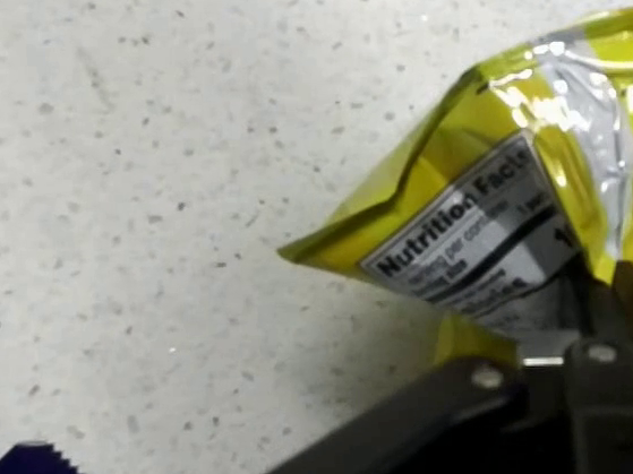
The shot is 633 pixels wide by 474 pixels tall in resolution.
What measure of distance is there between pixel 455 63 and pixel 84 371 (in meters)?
0.129

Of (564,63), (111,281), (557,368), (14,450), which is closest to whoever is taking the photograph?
(557,368)

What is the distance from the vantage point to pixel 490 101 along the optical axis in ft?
0.487

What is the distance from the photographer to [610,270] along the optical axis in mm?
149

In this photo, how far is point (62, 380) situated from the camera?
0.224 metres

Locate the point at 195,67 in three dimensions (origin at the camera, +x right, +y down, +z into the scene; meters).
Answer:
(-0.032, -0.046, 0.231)

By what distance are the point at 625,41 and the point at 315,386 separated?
12.3 cm

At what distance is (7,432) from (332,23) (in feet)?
0.446

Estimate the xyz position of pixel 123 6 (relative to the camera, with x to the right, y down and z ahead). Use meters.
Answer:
(-0.050, -0.062, 0.232)

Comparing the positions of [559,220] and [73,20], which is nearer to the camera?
[559,220]

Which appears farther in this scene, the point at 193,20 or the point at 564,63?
the point at 193,20

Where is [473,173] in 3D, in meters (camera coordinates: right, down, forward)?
(0.030, -0.012, 0.154)

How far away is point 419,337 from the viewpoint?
0.746 ft

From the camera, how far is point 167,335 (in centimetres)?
22.6

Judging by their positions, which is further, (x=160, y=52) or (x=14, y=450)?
(x=160, y=52)

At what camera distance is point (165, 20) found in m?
0.232

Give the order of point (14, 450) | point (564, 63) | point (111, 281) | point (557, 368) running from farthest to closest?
point (111, 281), point (14, 450), point (564, 63), point (557, 368)

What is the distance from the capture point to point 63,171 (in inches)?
8.97

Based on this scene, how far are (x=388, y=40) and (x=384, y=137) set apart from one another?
0.028 metres

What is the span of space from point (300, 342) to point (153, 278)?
42 mm

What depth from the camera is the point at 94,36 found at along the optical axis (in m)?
0.231

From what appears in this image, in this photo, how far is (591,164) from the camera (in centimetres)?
14.8

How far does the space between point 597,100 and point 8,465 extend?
15.6cm
